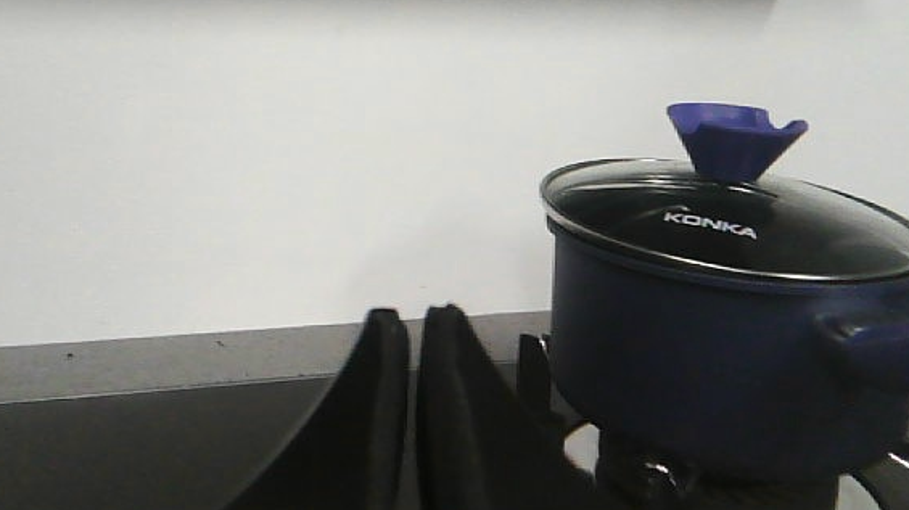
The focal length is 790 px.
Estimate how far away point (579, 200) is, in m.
0.371
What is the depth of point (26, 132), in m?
0.550
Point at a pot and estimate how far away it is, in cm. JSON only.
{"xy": [744, 332], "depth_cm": 29.6}
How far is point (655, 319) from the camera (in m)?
0.313
